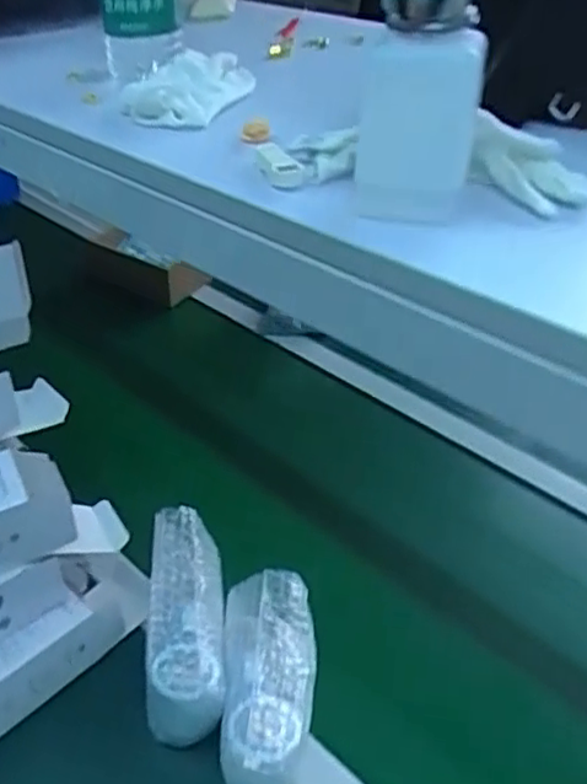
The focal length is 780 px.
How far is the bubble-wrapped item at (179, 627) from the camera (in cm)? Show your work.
Edge pixels: (182, 506), (186, 746)
Physical size ≈ 22.0 cm
Size in the image = √((186 - 182)² + (746 - 506)²) = 240 px
Distance = focal length × physical size / size in the image = 780 × 22.0 / 240 = 71.5 cm
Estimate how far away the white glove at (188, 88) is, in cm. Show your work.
Edge pixels: (136, 122), (236, 57)
Physical size ≈ 8.7 cm
Size in the image = √((236 - 136)² + (122 - 57)²) = 119 px
Distance = focal length × physical size / size in the image = 780 × 8.7 / 119 = 57.0 cm
